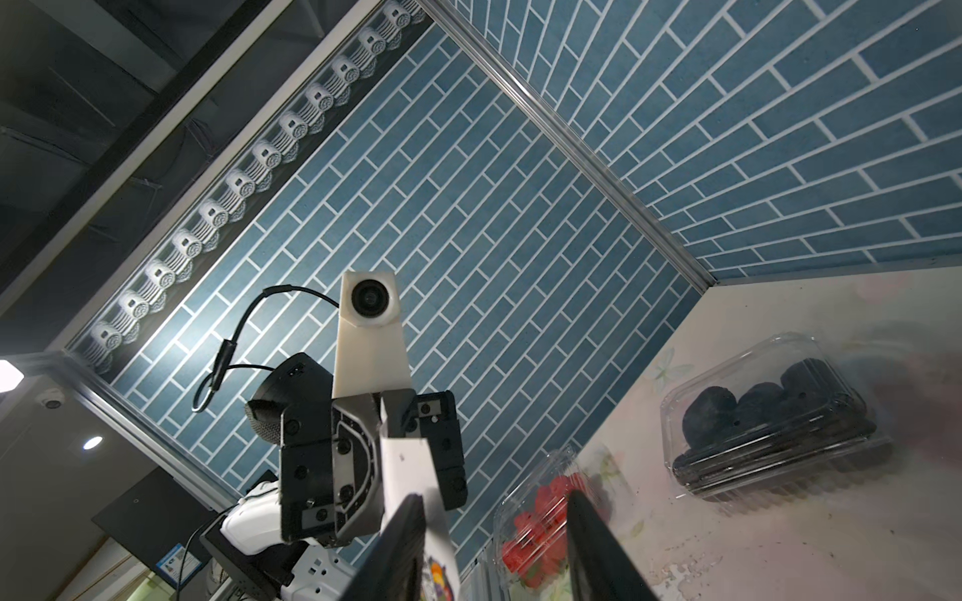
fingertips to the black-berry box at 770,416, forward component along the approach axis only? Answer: Around 8.2 inches
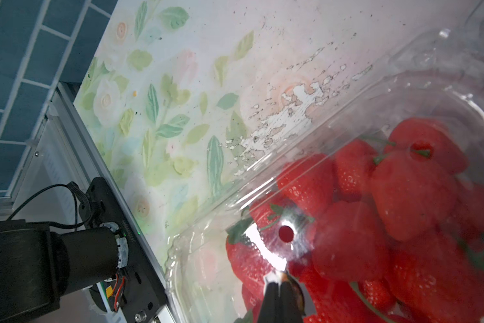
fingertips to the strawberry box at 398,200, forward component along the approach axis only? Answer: Around 1.1 inches
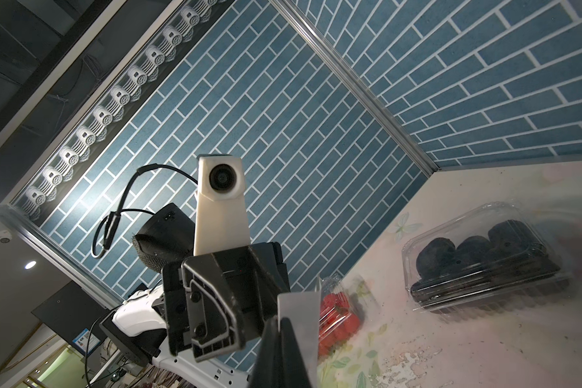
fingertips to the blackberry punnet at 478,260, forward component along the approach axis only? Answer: Around 8.1 inches
